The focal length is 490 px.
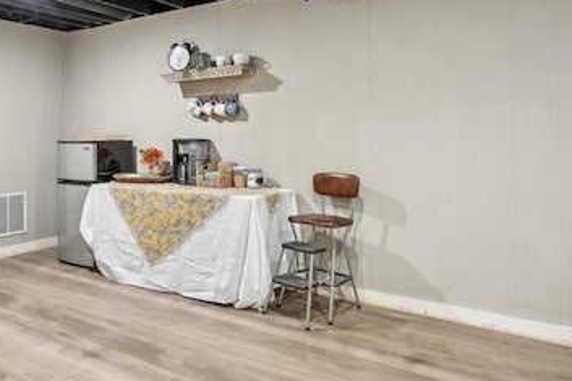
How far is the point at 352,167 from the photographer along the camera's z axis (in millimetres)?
3666

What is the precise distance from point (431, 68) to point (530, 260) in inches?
51.4

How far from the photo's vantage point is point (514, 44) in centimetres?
317

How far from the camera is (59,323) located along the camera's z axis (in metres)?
2.97

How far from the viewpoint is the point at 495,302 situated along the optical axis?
337 cm

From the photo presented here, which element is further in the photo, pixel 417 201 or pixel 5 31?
pixel 5 31

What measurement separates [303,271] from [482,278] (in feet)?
3.86

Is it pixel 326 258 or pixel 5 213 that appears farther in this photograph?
pixel 5 213

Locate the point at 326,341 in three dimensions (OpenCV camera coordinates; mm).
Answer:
(208, 863, 3003)

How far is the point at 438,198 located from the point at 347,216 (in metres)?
0.62

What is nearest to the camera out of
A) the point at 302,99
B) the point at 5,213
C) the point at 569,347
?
the point at 569,347

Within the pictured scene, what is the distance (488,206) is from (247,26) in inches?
87.1

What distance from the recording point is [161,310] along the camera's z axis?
3.34 m

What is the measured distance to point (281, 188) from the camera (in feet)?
12.8

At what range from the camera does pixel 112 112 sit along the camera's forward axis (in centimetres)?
473

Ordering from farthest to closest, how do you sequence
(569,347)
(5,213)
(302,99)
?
(5,213) > (302,99) > (569,347)

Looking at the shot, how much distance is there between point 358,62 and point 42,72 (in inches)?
133

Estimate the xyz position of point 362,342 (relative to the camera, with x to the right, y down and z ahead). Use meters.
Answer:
(0.41, 0.86, 3.01)

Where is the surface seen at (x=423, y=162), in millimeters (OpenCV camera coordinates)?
(887, -199, 3467)

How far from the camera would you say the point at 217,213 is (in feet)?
11.3

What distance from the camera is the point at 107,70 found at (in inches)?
186

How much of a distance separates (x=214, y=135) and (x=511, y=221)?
226 centimetres
